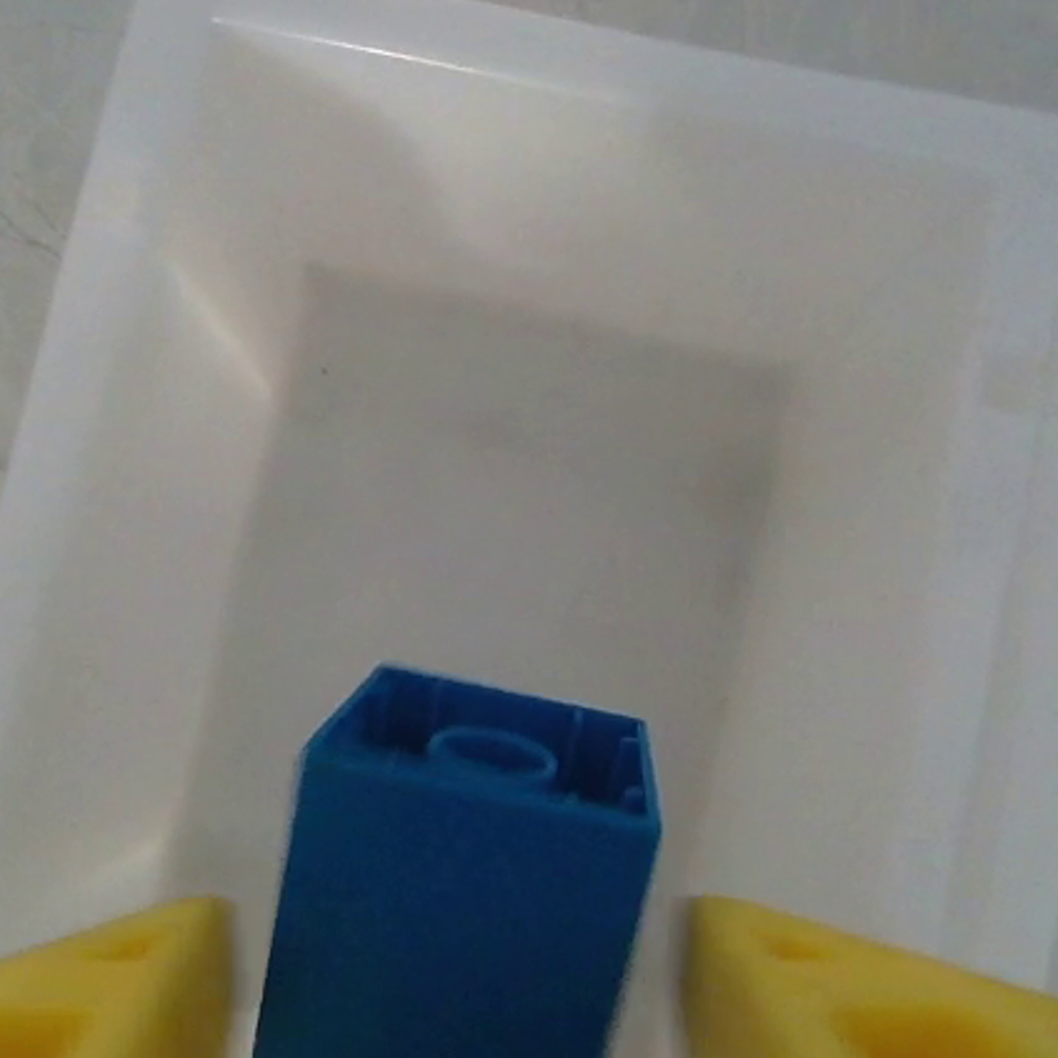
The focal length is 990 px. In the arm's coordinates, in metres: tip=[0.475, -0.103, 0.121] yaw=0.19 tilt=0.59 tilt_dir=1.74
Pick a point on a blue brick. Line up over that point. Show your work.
Blue brick: pixel (463, 926)
Going straight down, the gripper lands at: (456, 952)
Offset right in the picture ≈ 0.001 m
Offset up in the picture ≈ 0.004 m
Picture right, in the arm's axes = (cos(yaw), sin(yaw)) = (cos(0.19), sin(0.19)) = (0.982, 0.189)
Picture up, in the arm's axes = (-sin(yaw), cos(yaw)) = (-0.189, 0.982)
Move = offset right * picture right + offset up * picture up = 0.001 * (0.982, 0.189) + 0.004 * (-0.189, 0.982) = (0.000, 0.004) m
Goal = tip + move = (0.475, -0.103) + (0.000, 0.004) = (0.475, -0.099) m
Distance to move = sqrt(0.000^2 + 0.004^2) = 0.004 m
Already lined up (within 0.02 m)? 0.004 < 0.02, so yes
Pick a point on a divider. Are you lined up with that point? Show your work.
Divider: pixel (1051, 481)
Going straight down, the gripper lands at: (456, 952)
Offset right in the picture ≈ 0.070 m
Offset up in the picture ≈ 0.049 m
Picture right, in the arm's axes = (cos(yaw), sin(yaw)) = (cos(0.19), sin(0.19)) = (0.982, 0.189)
Picture up, in the arm's axes = (-sin(yaw), cos(yaw)) = (-0.189, 0.982)
Move = offset right * picture right + offset up * picture up = 0.070 * (0.982, 0.189) + 0.049 * (-0.189, 0.982) = (0.059, 0.061) m
Goal = tip + move = (0.475, -0.103) + (0.059, 0.061) = (0.534, -0.042) m
Distance to move = sqrt(0.059^2 + 0.061^2) = 0.085 m
Lined up (within 0.02 m)? 0.085 >= 0.02, so no
